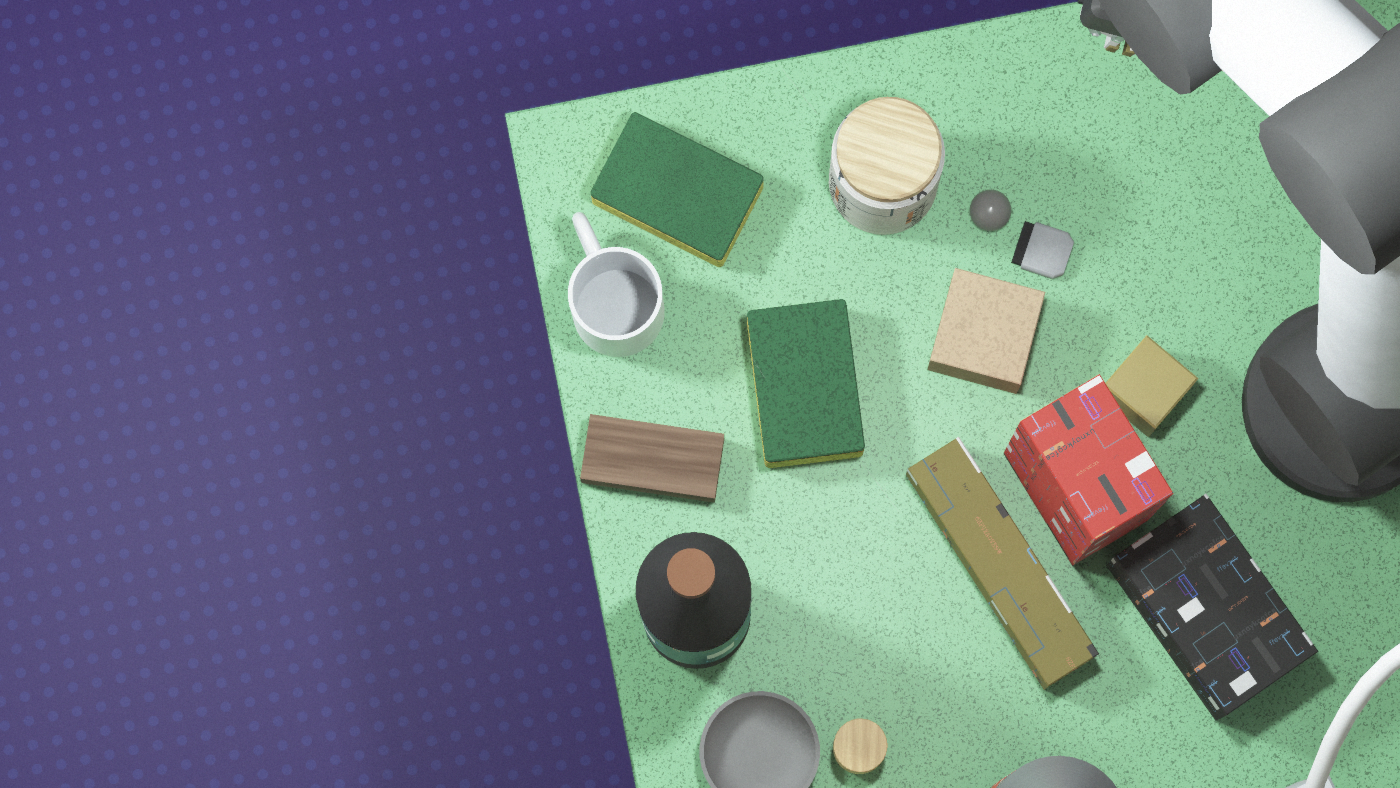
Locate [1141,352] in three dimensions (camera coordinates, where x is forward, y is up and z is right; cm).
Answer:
(259.2, 2.9, 30.8)

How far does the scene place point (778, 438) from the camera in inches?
102.19

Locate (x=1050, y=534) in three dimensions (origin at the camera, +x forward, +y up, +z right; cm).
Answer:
(262.2, -9.9, 24.7)

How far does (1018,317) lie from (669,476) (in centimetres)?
26.8

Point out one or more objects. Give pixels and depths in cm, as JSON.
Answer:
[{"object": "sponge", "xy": [677, 189], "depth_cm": 262.7}]

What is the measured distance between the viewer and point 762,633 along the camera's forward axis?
261.4 cm

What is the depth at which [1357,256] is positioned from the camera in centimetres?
210.0

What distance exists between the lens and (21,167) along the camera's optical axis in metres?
3.531

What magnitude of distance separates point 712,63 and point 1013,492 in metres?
1.011

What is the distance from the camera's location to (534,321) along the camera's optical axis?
11.493ft

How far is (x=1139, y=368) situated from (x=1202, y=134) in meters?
0.191

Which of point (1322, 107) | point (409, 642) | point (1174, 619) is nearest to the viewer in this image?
point (1322, 107)

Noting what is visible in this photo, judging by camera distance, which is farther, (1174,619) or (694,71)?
(694,71)

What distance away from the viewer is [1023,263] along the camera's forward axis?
264.0 cm

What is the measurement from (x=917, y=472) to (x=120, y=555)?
1127mm

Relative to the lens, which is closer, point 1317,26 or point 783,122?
point 1317,26

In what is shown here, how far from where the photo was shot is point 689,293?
2.650m

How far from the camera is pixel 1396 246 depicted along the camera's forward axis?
2074mm
